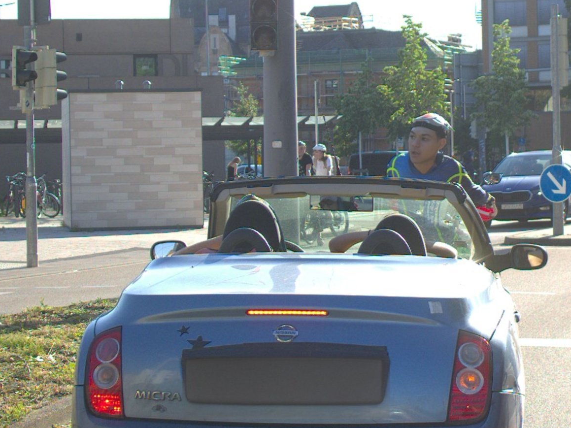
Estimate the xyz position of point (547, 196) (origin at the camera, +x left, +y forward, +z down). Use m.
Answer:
(-4.93, 31.67, -0.33)

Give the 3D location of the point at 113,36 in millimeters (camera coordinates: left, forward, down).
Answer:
(7351, 72194, -7542)

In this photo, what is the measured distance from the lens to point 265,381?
582 cm

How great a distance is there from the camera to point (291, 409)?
19.3 feet

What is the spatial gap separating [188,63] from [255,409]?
6729cm

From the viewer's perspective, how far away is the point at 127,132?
1364 inches

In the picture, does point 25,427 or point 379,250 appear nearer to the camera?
point 379,250

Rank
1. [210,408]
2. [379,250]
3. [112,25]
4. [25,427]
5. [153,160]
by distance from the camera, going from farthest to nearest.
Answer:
[112,25], [153,160], [25,427], [379,250], [210,408]

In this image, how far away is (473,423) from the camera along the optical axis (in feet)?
18.9

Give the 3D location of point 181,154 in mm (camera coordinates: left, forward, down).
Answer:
(2154, 34844, -1226)

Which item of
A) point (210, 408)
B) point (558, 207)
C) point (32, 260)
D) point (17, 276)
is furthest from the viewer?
point (558, 207)

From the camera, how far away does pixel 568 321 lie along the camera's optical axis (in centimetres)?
1504

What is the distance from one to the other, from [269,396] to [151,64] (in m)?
67.3

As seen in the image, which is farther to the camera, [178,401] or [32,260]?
[32,260]

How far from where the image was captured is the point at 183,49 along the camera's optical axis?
7269 centimetres

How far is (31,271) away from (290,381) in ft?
59.5

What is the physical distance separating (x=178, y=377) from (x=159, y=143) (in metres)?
29.0

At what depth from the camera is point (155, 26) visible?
72.4 metres

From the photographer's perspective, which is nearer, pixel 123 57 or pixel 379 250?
pixel 379 250

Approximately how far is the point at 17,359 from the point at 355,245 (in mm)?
4417

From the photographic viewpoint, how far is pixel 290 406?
579cm

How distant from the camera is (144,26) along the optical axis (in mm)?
72392

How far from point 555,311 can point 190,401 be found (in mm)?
10565
